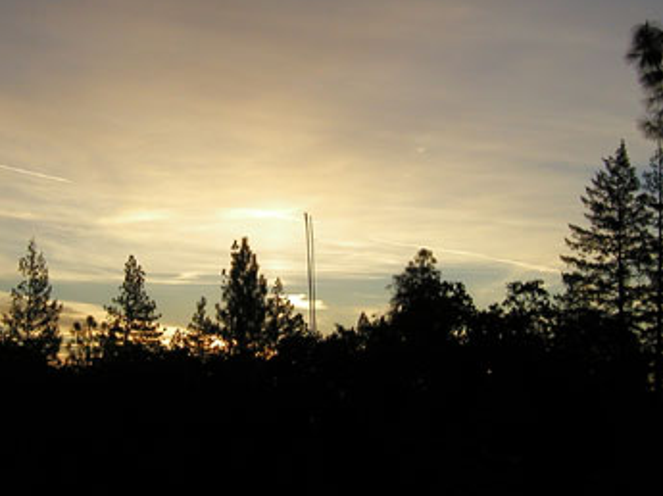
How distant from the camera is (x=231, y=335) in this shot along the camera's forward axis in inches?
1796

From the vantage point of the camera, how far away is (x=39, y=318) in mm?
46596

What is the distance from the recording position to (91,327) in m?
53.9

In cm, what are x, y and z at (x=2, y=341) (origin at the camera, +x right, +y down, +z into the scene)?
(-552, 157, 1155)

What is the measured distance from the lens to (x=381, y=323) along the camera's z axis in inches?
438

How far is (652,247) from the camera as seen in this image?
142 feet

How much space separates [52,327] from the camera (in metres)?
46.7

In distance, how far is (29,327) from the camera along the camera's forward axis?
4611cm

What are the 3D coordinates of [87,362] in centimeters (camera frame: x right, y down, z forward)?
(-384, 179, 1095)

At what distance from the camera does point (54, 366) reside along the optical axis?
10859 mm

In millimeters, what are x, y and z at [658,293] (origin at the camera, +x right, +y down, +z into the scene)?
(18096, 2432, 43308)

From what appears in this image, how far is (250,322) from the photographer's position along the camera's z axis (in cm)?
4679
